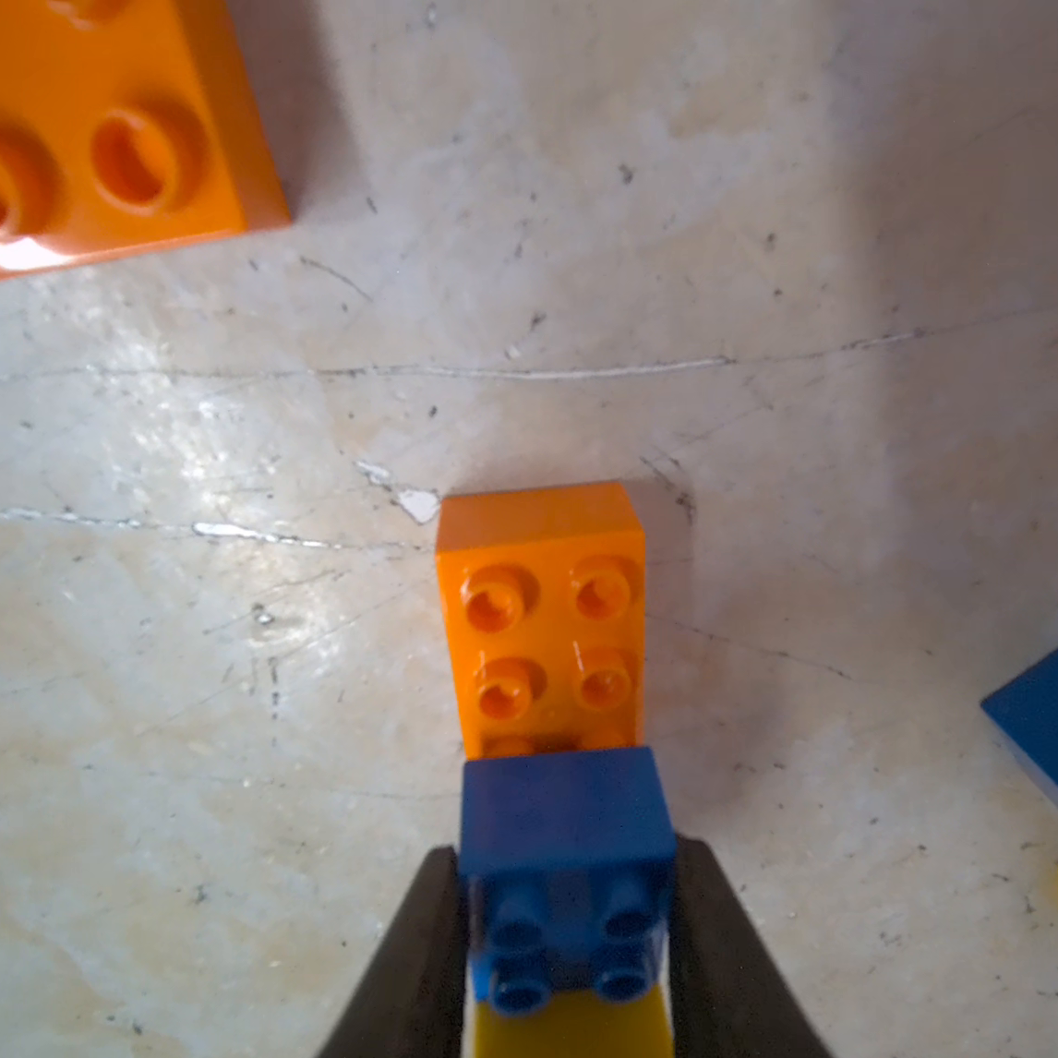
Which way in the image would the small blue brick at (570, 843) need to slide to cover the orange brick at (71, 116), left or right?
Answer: Left.
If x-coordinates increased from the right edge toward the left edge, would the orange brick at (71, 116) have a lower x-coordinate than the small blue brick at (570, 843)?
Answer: No.
